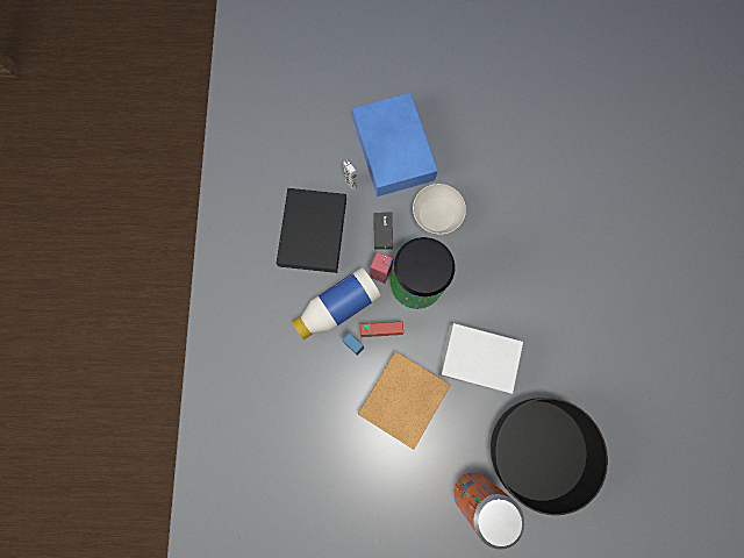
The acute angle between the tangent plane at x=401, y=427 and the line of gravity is 90 degrees.
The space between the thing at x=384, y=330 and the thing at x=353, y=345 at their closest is 8 mm.
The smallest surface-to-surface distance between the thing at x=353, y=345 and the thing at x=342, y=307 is 19 mm.
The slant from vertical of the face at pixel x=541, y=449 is 90 degrees.
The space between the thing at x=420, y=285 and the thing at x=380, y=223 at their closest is 24 mm.
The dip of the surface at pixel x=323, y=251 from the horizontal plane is 0 degrees.
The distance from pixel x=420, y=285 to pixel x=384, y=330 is 101 mm.
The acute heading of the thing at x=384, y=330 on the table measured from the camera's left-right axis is 4 degrees.
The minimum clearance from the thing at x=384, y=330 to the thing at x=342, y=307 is 15 mm.
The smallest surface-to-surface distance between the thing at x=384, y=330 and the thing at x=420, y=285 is 24 mm.
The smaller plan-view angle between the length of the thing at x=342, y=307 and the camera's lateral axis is 34 degrees.
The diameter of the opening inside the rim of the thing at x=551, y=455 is 134 mm.
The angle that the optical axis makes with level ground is 78 degrees.
